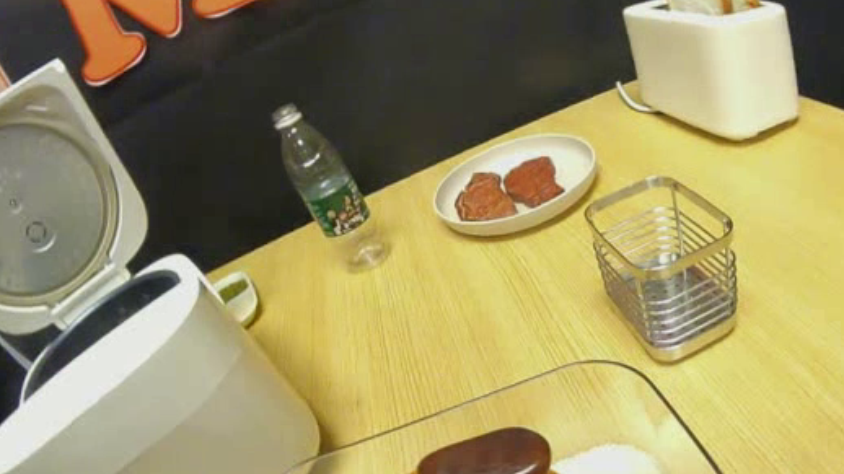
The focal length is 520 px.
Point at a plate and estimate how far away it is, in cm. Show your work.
Location: (567, 150)
Edge pixels: (435, 212), (594, 159)
Size in the image = sqrt((594 - 435)^2 + (212 - 159)^2) = 168 px
True size: about 19.8 cm
Distance from the camera = focal length * true size / size in the image = 520 * 19.8 / 168 = 61.3 cm
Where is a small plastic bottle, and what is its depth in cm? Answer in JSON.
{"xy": [321, 178], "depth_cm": 53.5}
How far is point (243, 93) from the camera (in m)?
0.69
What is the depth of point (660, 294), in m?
0.32
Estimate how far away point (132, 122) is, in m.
0.66
